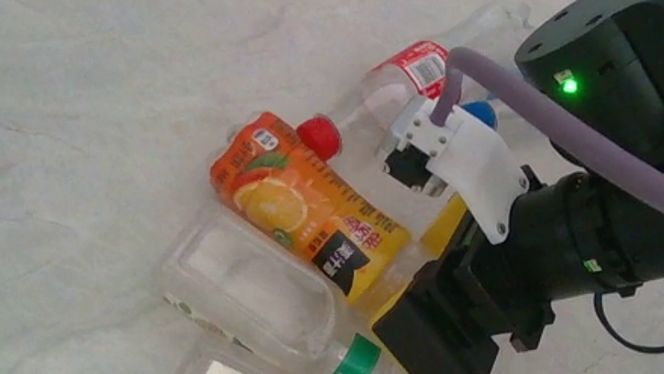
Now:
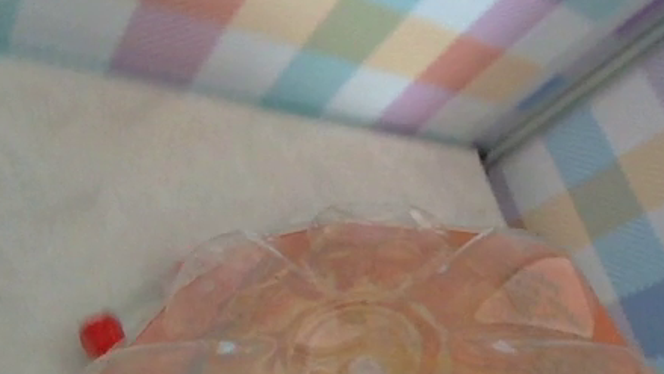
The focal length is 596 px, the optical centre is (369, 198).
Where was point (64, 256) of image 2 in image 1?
[265, 78]
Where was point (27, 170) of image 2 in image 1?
[214, 2]
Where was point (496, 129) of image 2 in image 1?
out of view
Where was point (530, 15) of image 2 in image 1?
out of view
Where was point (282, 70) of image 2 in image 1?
out of view
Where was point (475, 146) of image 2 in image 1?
out of view
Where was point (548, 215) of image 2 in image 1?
out of view
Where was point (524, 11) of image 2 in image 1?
out of view
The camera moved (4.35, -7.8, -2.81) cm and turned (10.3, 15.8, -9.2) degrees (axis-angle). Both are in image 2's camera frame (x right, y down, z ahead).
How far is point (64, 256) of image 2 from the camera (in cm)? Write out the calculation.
Match in image 1: (265, 78)
Lens distortion: small
With the camera's turn undone = (265, 78) rotated by (-10.3, -15.8, 9.2) degrees = (101, 152)
Parallax in y = 152 - 256 = -104 px
Pixels from centre = 152 - 198 = -46 px
Depth = (focal length × move down - pixels from centre × move ahead) / parallax = (596 × (-7.8) - (-46) × (-2.81)) / (-104) = (-4648.8 - 129.26) / (-104) = -4778.06 / (-104) = 45.9 cm
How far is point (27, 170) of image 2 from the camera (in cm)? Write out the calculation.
Match in image 1: (214, 2)
Lens distortion: small
With the camera's turn undone = (214, 2) rotated by (-10.3, -15.8, 9.2) degrees = (62, 64)
Parallax in y = 64 - 170 = -106 px
Pixels from centre = 64 - 198 = -134 px
Depth = (focal length × move down - pixels from centre × move ahead) / parallax = (596 × (-7.8) - (-134) × (-2.81)) / (-106) = (-4648.8 - 376.54) / (-106) = -5025.34 / (-106) = 47.4 cm
